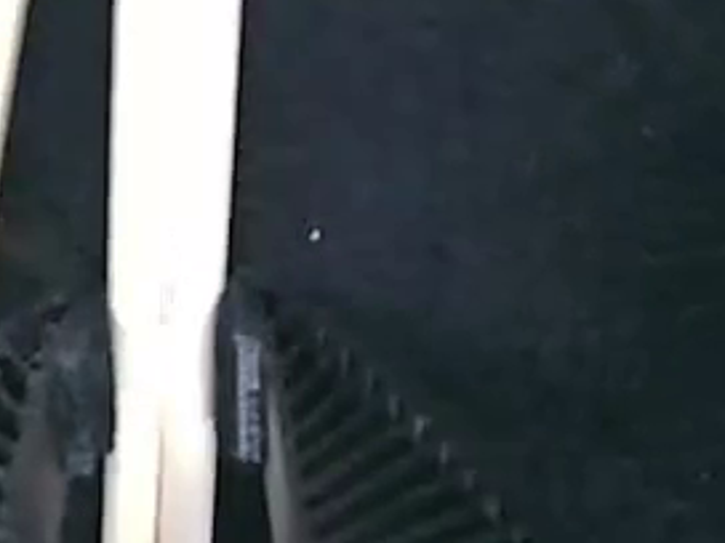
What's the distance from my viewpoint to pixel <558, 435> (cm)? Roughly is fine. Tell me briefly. 14 centimeters or so.
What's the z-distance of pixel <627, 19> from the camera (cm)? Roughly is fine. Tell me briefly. Pixel <627, 19> sits about 12 centimeters away.
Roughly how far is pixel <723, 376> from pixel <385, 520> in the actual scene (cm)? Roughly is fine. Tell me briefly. About 5 centimeters apart.
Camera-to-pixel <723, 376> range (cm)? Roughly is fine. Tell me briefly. Close to 14 centimeters.
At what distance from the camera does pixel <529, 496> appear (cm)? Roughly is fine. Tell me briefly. Its depth is about 14 centimeters.
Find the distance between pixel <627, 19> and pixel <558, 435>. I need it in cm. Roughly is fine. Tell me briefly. Estimated: 5 centimeters.
